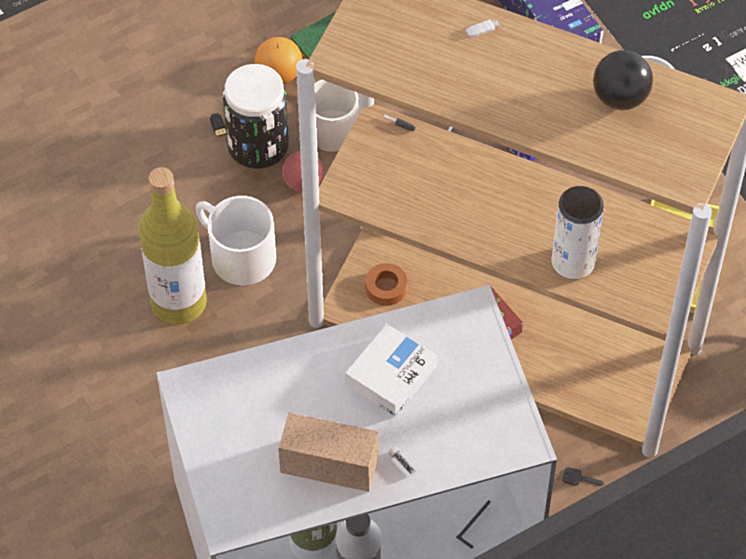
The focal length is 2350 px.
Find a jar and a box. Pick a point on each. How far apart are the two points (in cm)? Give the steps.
Jar: pixel (255, 116), depth ≈ 318.5 cm
Box: pixel (328, 452), depth ≈ 266.6 cm
Offset across the image ≈ 43.0 cm
Depth offset = 318.5 - 266.6 = 51.9 cm
Total distance = √(offset across the image² + depth offset²) = √(43.0² + 51.9²) = 67.4 cm
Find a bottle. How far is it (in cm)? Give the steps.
Location: (172, 253)
Edge pixels: (142, 249), (199, 242)
Apparent size = √((199 - 142)² + (249 - 242)²) = 57 px
Real size ≈ 7.4 cm
Distance from the camera = focal length · real size / apparent size = 2350 · 7.4 / 57 = 305.1 cm
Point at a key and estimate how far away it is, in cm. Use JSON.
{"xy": [577, 477], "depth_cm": 304.0}
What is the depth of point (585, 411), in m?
3.08
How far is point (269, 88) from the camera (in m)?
3.19
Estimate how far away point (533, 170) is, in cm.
293.4
